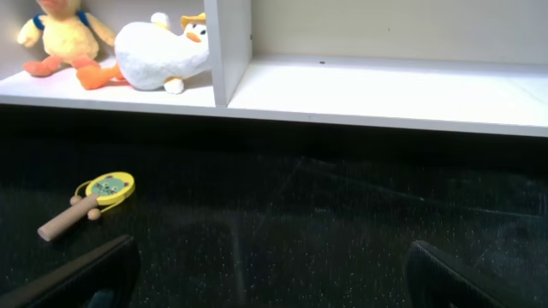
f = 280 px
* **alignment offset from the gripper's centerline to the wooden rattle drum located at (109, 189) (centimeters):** left: 18.9, then down: 10.9
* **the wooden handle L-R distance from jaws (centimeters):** left: 21.0
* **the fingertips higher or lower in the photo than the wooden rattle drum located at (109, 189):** lower
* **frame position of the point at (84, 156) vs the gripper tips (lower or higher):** higher
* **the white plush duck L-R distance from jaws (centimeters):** left: 12.5
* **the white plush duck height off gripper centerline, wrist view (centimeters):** up: 2.3
